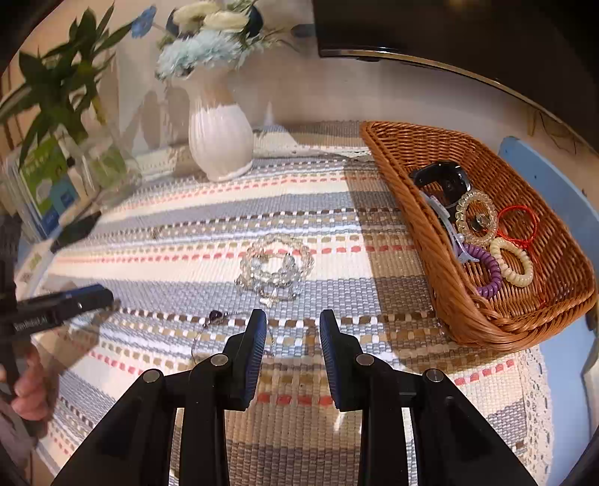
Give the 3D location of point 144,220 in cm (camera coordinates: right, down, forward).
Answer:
(-22.2, -5.2, 28.6)

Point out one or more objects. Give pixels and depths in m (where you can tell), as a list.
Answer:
- clear coil tie (477, 217)
- cream coil tie (511, 262)
- black clip (444, 180): 0.186 m
- red cord (520, 224)
- basket (442, 292)
- purple coil tie (487, 269)

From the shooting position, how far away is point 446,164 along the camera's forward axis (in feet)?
0.574

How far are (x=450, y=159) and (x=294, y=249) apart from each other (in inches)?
10.52

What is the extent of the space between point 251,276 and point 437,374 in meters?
0.158

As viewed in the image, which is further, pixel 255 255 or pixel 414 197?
pixel 255 255

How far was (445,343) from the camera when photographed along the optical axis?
128 millimetres

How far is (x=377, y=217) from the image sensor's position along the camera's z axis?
0.224 m

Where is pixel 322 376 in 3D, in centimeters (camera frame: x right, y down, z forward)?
(1.7, 7.5, 13.0)

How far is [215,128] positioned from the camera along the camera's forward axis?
0.832 ft

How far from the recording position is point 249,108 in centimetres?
35.1

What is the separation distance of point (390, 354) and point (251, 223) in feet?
0.598

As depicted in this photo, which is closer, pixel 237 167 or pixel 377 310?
pixel 377 310

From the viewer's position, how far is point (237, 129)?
0.888 feet

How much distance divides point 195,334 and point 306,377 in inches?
3.54

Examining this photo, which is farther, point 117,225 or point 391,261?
point 117,225

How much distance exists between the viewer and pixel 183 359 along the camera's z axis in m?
0.144

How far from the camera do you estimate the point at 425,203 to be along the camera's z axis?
0.416ft
